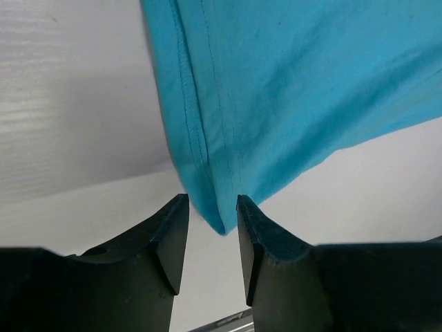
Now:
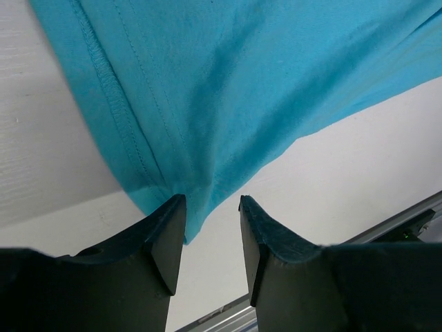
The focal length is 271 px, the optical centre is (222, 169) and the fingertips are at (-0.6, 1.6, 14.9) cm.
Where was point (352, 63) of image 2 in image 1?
[394, 85]
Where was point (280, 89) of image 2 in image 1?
[326, 103]
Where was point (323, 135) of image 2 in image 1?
[360, 150]
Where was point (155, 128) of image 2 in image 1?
[214, 125]
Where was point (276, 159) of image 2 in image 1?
[316, 166]
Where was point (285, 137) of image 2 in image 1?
[327, 145]
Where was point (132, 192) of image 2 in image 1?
[182, 175]
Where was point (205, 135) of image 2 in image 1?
[256, 138]
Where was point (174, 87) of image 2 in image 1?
[237, 91]
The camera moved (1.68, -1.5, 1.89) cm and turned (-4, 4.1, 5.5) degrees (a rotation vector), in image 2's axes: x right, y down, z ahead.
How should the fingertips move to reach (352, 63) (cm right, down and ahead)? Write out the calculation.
Same point in image 1: (394, 85)
Lens distortion: small
With the camera's turn undone = (394, 85) rotated by (4, -4.1, -5.5) degrees = (363, 53)
Disparity in x = 363 − 352 = 11 px
Pixels from centre = 363 − 222 = 141 px
Depth = (focal length × move right − pixels from centre × move ahead) / disparity = (271 × 1.68 − 141 × 1.89) / 11 = (455.28 − 266.49) / 11 = 188.79 / 11 = 17.2 cm
Right of the camera = (x − centre x) × depth / focal length = (352 − 222) × 17.2 / 271 = 8.3 cm
Down from the camera = (y − centre y) × depth / focal length = (63 − 169) × 17.2 / 271 = -6.7 cm
From the fingertips = (right, down, depth) − fingertips = (8.3, -6.7, 17.2) − (-0.6, 1.6, 14.9) = (8.9, -8.3, 2.3) cm
If I closed now, would that point be between the fingertips? no
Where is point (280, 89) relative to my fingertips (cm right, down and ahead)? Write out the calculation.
Same point in image 1: (326, 103)
Lens distortion: small
With the camera's turn undone = (326, 103) rotated by (4, -4.1, -5.5) degrees = (299, 76)
Disparity in x = 299 − 280 = 19 px
Pixels from centre = 299 − 222 = 77 px
Depth = (focal length × move right − pixels from centre × move ahead) / disparity = (271 × 1.68 − 77 × 1.89) / 19 = (455.28 − 145.53) / 19 = 309.75 / 19 = 16.3 cm
Right of the camera = (x − centre x) × depth / focal length = (280 − 222) × 16.3 / 271 = 3.5 cm
Down from the camera = (y − centre y) × depth / focal length = (89 − 169) × 16.3 / 271 = -4.8 cm
From the fingertips = (right, down, depth) − fingertips = (3.5, -4.8, 16.3) − (-0.6, 1.6, 14.9) = (4.1, -6.4, 1.4) cm
If I closed now, would that point be between the fingertips? no
